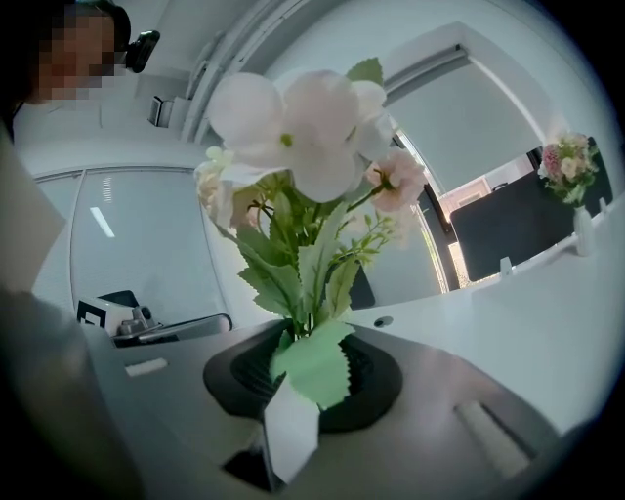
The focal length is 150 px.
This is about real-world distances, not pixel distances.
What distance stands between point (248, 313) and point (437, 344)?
1.247 meters

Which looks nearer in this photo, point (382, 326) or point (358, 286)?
point (382, 326)

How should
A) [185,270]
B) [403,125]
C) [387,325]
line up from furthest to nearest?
[185,270] → [403,125] → [387,325]

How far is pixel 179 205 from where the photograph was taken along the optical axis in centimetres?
99.9

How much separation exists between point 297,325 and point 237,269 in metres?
1.273

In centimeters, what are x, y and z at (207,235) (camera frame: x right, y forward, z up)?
(-89.1, 110.2, 10.4)

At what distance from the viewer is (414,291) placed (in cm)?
58.2

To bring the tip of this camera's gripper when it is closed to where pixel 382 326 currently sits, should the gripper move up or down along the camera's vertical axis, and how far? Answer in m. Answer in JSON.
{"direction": "down", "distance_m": 0.192}

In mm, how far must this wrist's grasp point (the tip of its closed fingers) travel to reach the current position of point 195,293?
1222

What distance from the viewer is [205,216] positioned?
1.139 meters

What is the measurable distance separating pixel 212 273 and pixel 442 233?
151.6 cm

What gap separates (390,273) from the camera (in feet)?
2.122

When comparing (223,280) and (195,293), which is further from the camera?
(223,280)

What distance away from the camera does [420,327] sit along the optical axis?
0.310 meters

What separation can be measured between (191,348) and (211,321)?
47.56 inches

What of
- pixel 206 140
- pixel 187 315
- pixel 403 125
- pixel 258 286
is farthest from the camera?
pixel 206 140

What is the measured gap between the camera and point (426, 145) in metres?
0.476

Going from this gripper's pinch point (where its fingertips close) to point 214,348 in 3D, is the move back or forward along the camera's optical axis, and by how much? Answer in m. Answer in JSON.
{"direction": "back", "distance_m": 0.050}

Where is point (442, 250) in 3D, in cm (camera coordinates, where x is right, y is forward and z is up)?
(60.2, 55.1, -1.2)

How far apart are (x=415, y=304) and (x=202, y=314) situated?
4.258ft

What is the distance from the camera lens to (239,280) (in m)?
1.170

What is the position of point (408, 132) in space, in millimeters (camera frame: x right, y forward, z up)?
(446, 505, 536)

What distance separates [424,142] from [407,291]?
68.7 cm

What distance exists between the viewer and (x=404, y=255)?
0.599 metres

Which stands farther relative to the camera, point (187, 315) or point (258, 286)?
point (187, 315)

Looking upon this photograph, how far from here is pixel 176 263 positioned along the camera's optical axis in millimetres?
879

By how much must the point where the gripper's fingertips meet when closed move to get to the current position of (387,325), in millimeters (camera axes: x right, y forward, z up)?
(238, 290, -187)
